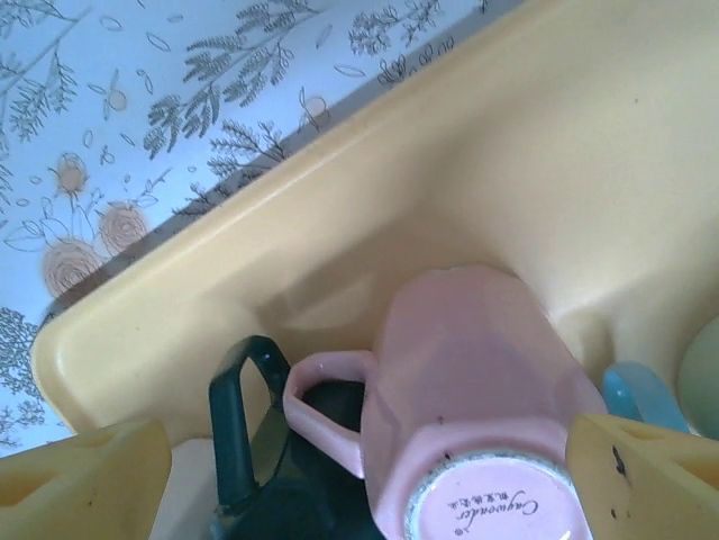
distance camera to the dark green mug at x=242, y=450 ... 0.157 m
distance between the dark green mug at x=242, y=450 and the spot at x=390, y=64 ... 0.167 m
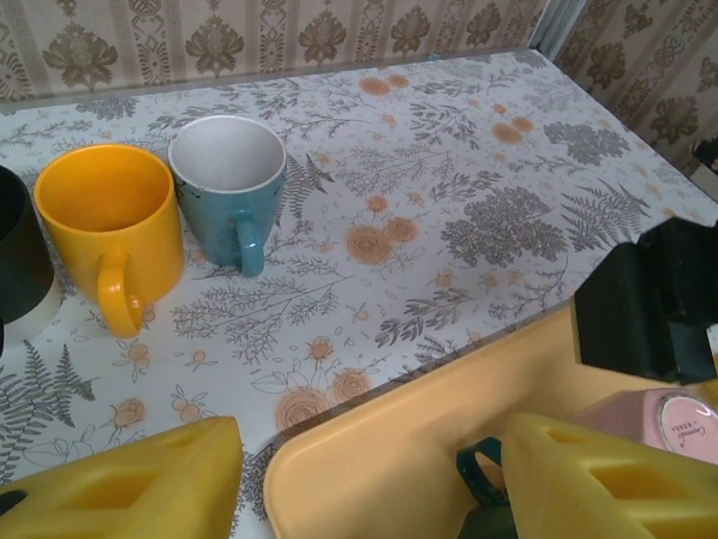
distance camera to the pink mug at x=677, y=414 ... 0.262 m
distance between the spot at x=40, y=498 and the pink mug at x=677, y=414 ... 0.304 m
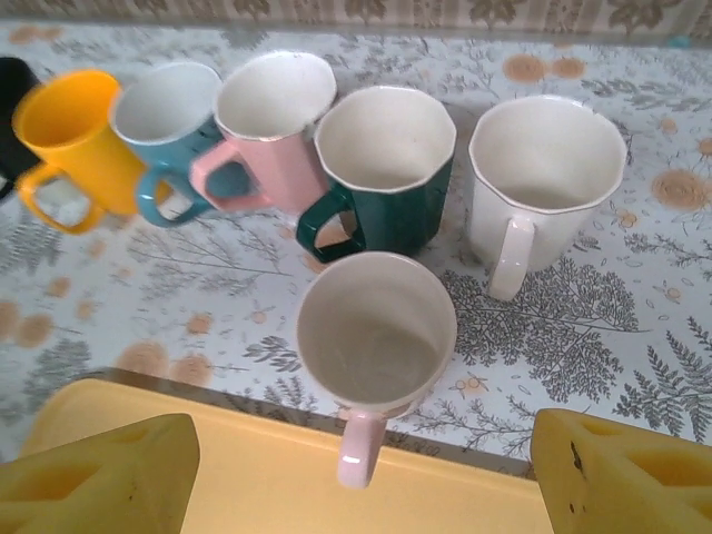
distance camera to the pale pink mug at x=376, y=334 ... 0.304 m
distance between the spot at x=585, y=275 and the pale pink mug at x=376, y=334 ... 0.162 m
